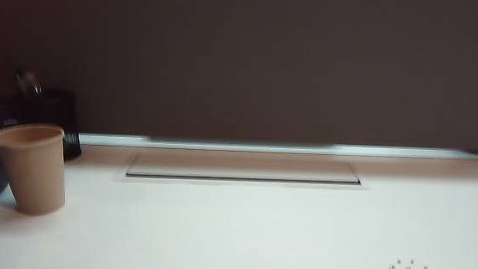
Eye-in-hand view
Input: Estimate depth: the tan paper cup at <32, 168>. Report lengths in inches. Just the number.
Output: 17.8
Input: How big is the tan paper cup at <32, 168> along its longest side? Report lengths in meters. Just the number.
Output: 0.113
